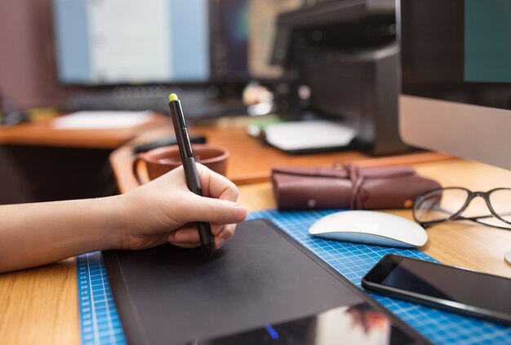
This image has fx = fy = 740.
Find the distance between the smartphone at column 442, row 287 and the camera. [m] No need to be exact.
It's about 0.65 m away.

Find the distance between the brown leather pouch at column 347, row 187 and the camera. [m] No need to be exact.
It's about 0.86 m away.

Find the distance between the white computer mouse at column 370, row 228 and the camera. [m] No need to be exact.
It's about 0.76 m away.

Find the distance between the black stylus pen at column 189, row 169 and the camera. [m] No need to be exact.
It's about 0.73 m away.

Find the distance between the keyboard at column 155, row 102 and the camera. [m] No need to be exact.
It's about 1.70 m away.

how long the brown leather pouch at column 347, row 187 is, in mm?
I'd put the brown leather pouch at column 347, row 187 at 193 mm.

